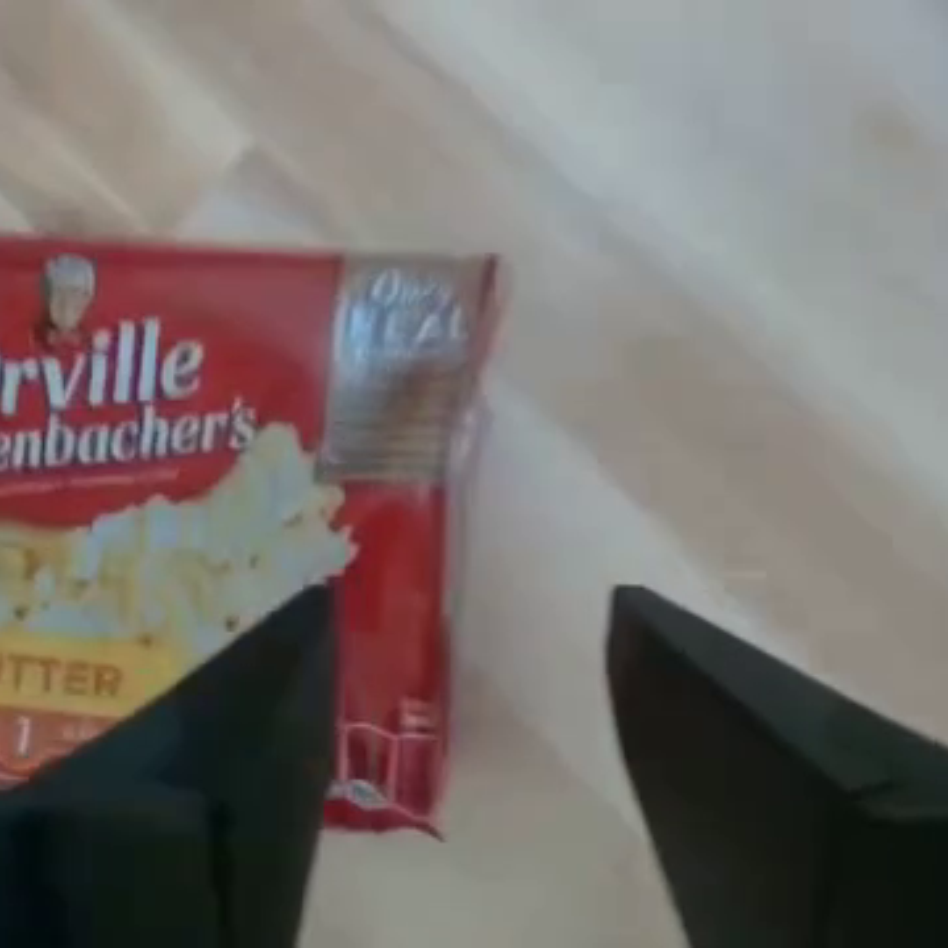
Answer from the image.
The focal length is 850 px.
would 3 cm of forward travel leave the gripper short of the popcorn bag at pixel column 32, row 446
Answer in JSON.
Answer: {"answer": true}
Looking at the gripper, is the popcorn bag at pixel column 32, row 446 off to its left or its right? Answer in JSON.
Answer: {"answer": "left"}
